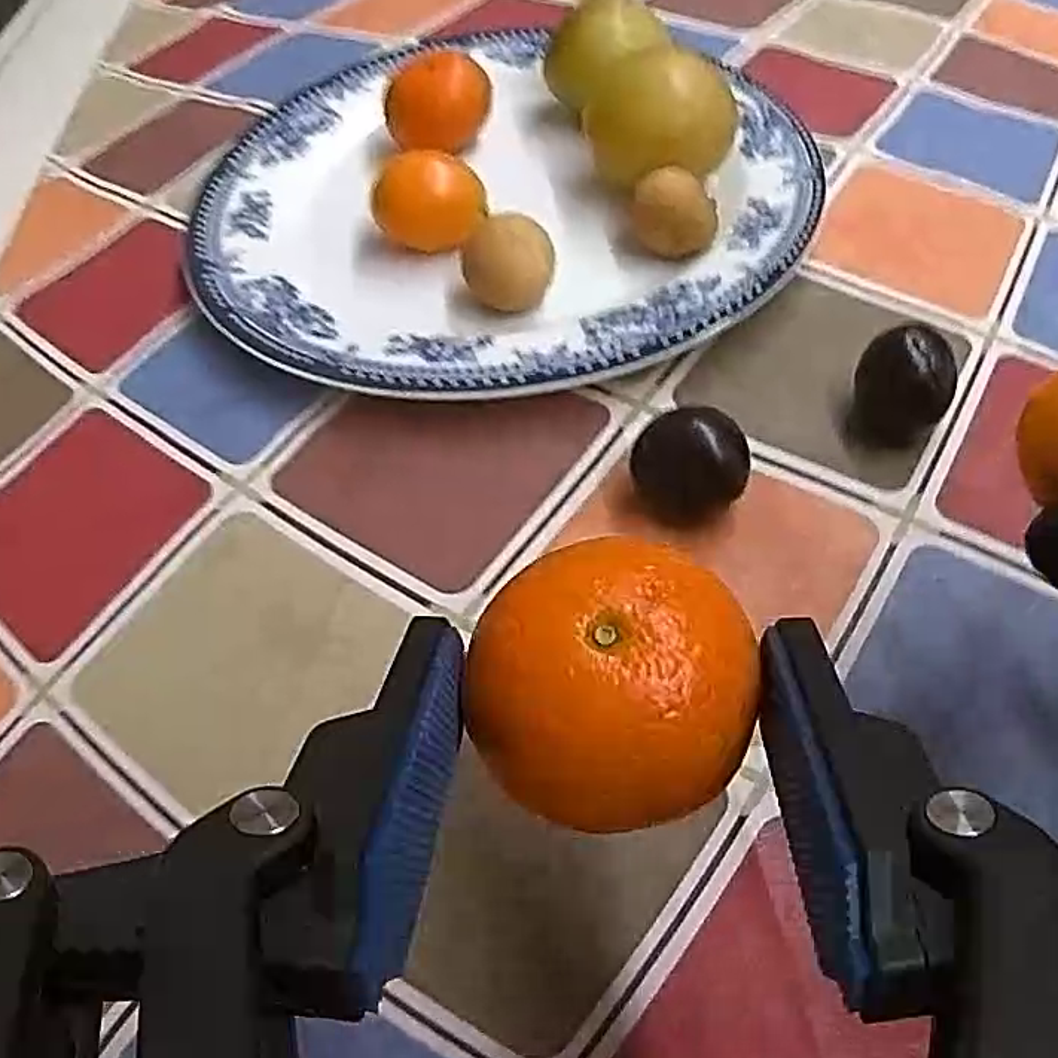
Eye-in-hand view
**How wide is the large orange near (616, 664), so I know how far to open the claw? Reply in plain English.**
About 3.6 centimetres across.

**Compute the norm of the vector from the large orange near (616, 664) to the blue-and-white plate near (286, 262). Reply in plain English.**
They're about 21.9 centimetres apart.

